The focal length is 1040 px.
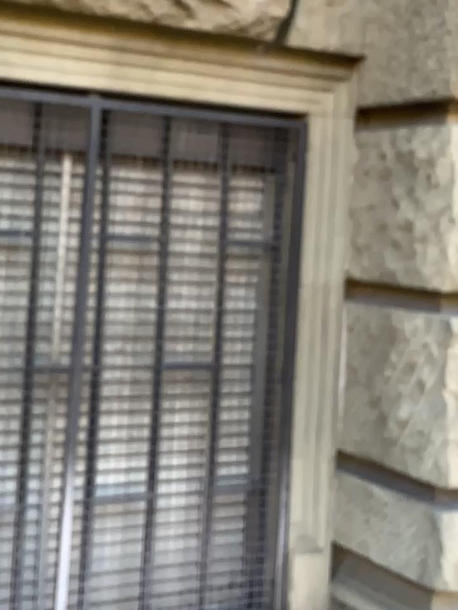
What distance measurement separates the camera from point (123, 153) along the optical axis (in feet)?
9.46

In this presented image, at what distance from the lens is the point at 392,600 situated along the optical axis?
296 centimetres

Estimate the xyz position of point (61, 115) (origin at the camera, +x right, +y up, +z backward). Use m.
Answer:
(-0.45, 0.51, -2.75)

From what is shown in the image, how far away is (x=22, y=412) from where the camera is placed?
286cm

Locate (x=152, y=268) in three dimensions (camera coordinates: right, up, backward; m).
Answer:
(-0.22, 0.10, -3.01)

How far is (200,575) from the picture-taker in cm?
321

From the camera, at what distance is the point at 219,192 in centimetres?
308

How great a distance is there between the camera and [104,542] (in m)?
3.04

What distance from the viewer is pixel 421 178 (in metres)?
2.88

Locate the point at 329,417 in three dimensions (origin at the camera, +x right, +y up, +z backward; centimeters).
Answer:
(30, -33, -316)

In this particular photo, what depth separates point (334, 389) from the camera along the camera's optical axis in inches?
124

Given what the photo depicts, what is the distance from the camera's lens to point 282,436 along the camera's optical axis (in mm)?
3266
